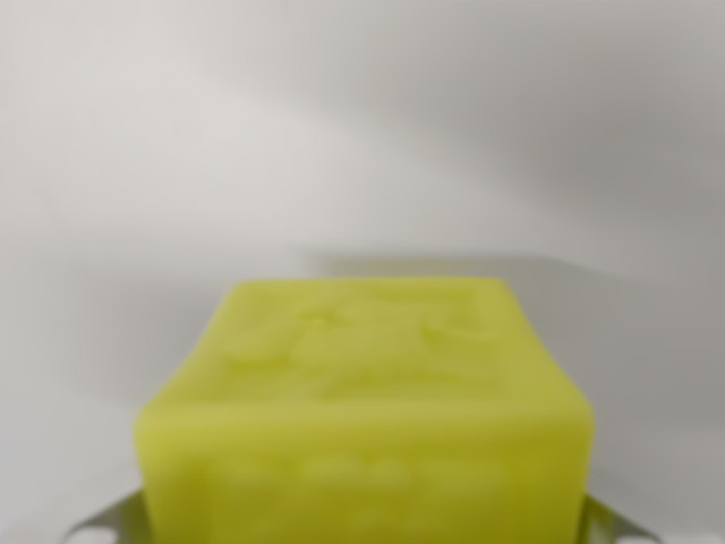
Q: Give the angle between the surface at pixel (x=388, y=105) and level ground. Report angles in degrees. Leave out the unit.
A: 0
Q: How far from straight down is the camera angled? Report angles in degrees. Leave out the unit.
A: 17
